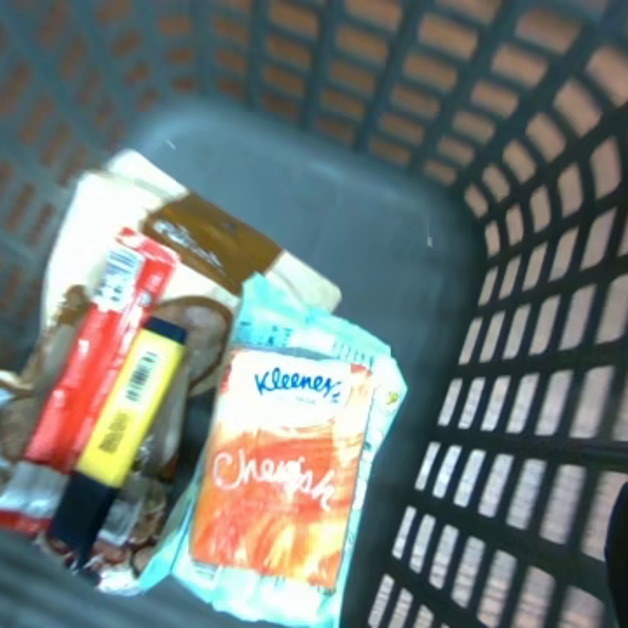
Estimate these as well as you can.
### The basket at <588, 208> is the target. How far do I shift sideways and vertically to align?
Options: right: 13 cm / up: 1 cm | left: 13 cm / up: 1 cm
right: 13 cm / up: 1 cm

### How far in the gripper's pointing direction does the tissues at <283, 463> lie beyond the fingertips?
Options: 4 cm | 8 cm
8 cm

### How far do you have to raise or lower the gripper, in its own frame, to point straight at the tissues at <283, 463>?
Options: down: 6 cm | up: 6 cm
down: 6 cm

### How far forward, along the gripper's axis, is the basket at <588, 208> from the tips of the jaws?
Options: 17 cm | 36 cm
17 cm

